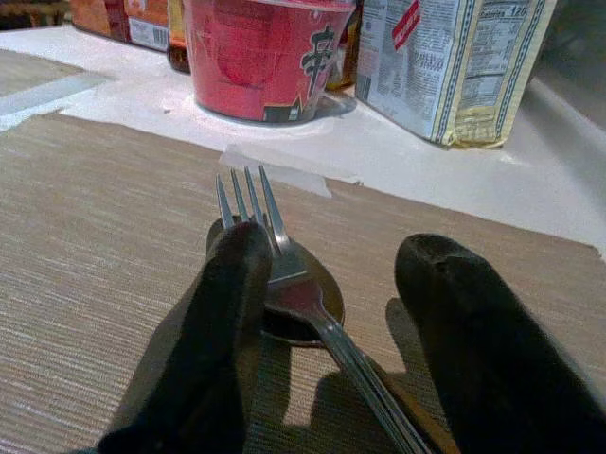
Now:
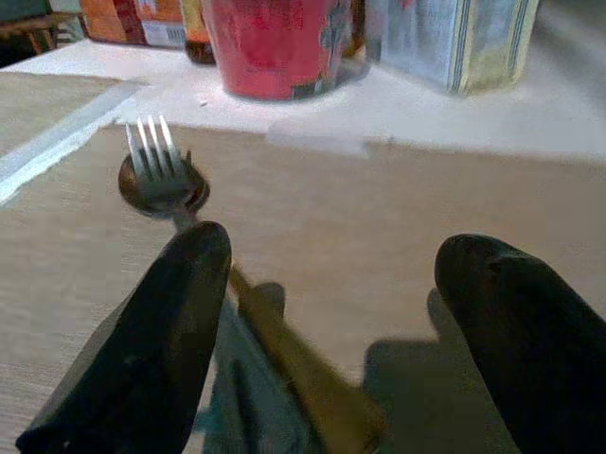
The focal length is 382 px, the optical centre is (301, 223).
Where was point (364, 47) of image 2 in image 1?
[354, 83]
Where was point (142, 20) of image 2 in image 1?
[129, 16]
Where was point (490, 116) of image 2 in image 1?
[469, 174]
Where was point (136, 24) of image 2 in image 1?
[123, 19]
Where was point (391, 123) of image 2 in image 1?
[364, 164]
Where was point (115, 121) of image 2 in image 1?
[60, 111]
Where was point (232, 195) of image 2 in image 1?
[158, 215]
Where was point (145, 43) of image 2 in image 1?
[129, 40]
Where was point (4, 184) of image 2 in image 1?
out of view
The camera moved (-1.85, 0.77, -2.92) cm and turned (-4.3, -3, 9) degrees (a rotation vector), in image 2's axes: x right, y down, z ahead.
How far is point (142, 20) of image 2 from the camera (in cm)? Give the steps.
In image 1: (129, 16)
Lens distortion: small
Corrected for the turn = (129, 16) rotated by (4.3, 3, -9) degrees = (113, 12)
Parallax in x = 113 - 142 = -29 px
Pixels from centre = 113 - 301 = -188 px
Depth = (focal length * move right - pixels from centre * move ahead) / parallax = (382 * (-1.85) - (-188) * (-2.92)) / (-29) = (-706.7 - 548.96) / (-29) = -1255.66 / (-29) = 43.3 cm
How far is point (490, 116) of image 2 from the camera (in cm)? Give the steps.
In image 1: (469, 174)
Lens distortion: small
Corrected for the turn = (469, 174) rotated by (4.3, 3, -9) degrees = (484, 115)
Parallax in x = 484 - 490 = -6 px, too small to triangulate
Depth by eye ≈ 27.7 cm
